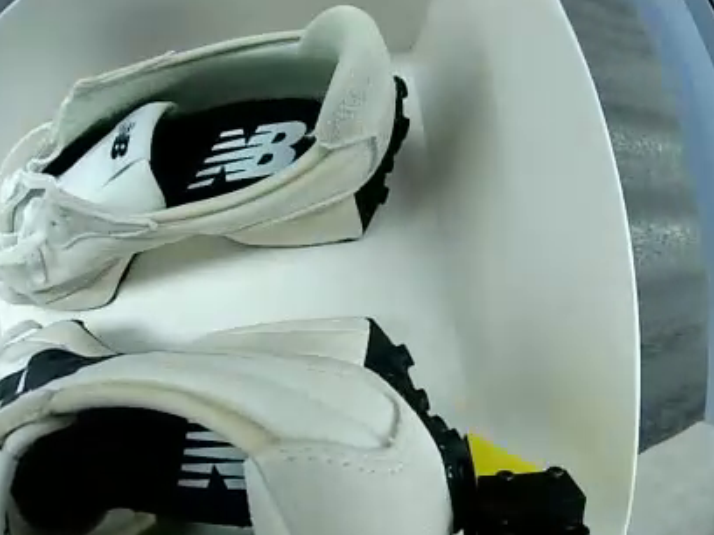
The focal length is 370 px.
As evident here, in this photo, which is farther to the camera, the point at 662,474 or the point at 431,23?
the point at 662,474

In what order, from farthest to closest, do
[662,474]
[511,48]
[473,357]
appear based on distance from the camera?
[662,474] → [473,357] → [511,48]

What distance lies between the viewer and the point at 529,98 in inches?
3.69

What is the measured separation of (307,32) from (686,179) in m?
0.320

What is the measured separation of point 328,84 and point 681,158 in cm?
30.2

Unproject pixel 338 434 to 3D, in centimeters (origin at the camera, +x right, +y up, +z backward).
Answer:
(-0.5, -3.4, -7.0)

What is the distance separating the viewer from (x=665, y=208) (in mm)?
218

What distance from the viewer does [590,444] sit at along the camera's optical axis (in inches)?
3.25

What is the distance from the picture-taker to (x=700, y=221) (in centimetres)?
21.9

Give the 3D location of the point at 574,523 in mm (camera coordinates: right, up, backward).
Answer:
(44, -56, -55)

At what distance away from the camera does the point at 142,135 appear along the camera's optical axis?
0.396ft

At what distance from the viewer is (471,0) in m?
0.115

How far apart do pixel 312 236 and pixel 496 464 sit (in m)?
0.146

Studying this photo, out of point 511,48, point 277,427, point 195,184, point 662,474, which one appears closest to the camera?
point 277,427

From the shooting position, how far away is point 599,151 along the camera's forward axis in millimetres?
70

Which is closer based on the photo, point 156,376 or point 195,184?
point 156,376

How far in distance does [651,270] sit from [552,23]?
0.768ft

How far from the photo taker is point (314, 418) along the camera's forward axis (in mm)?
73

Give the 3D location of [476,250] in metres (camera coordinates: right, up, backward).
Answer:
(0.053, 0.008, -0.159)

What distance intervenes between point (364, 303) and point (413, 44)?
0.533 feet

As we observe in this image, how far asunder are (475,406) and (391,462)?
0.465ft

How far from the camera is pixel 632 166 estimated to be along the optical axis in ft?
0.719

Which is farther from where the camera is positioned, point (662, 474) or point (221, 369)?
point (662, 474)
